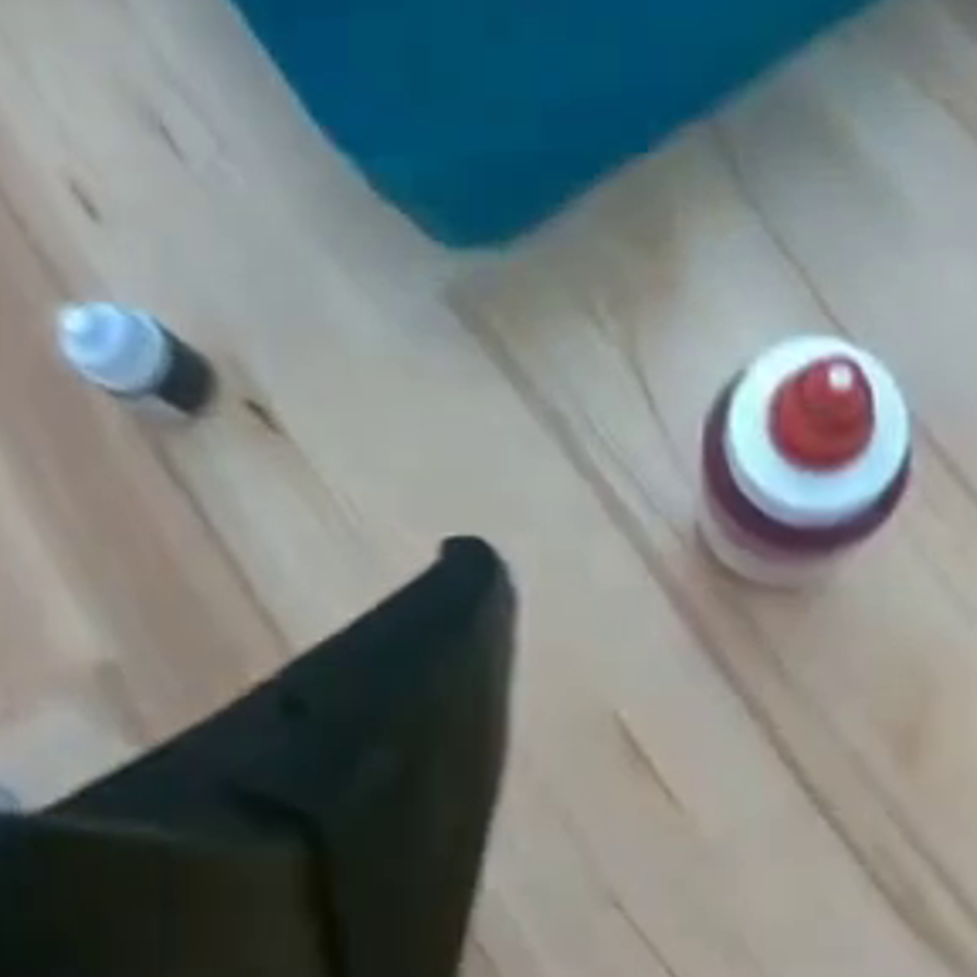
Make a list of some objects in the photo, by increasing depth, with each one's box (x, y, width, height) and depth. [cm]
- white bottle with red cap: [699, 336, 214, 251], 16.8 cm
- small dropper bottle: [58, 302, 159, 115], 23.3 cm

